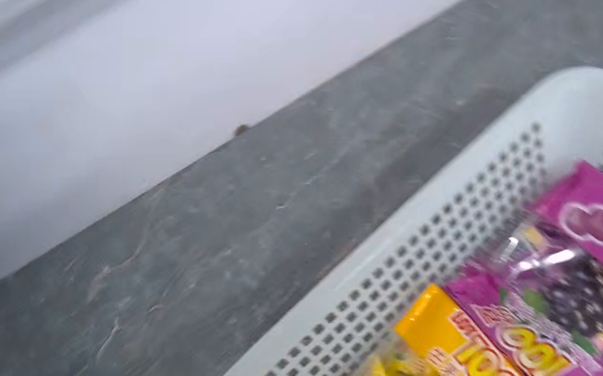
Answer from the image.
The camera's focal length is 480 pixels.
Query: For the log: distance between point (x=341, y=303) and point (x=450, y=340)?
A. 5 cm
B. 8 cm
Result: B
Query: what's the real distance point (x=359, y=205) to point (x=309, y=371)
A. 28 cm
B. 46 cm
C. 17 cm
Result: C
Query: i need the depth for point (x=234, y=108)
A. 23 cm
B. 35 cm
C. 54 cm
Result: C
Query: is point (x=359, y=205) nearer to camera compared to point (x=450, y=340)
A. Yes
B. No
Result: B
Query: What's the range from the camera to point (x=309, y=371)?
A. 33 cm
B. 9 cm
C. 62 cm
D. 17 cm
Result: A
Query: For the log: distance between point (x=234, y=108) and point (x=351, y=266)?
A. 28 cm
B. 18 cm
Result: A
